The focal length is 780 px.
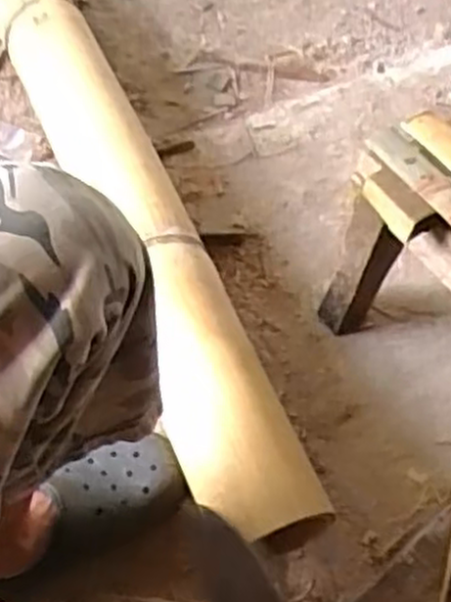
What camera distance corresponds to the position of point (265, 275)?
1028 mm

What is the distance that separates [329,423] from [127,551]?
0.283 meters

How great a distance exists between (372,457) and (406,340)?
0.540ft

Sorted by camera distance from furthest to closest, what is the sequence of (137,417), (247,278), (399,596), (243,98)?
(243,98) > (247,278) > (399,596) > (137,417)

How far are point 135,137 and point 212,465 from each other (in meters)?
0.448

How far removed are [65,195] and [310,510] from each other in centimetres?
41.9

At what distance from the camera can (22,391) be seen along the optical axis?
407 millimetres

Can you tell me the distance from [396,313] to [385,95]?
381mm

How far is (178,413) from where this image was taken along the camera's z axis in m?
0.794

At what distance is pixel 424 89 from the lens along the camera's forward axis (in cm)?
121.3

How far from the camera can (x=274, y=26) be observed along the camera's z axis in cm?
133.5

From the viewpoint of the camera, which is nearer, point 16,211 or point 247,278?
point 16,211

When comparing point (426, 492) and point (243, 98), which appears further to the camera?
point (243, 98)

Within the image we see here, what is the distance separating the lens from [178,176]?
1096 mm

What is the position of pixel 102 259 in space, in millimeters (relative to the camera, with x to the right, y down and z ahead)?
(-66, -22, 419)

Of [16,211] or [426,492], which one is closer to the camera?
[16,211]

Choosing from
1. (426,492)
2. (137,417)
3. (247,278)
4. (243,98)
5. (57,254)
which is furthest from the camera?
(243,98)

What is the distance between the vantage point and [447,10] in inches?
54.55

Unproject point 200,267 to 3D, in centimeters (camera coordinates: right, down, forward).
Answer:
(-2.9, -3.7, 87.4)

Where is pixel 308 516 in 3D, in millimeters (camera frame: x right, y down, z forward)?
(76, 198, 723)

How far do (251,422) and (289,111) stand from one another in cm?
58.4

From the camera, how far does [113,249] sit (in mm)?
428

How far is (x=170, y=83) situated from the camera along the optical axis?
1231 millimetres
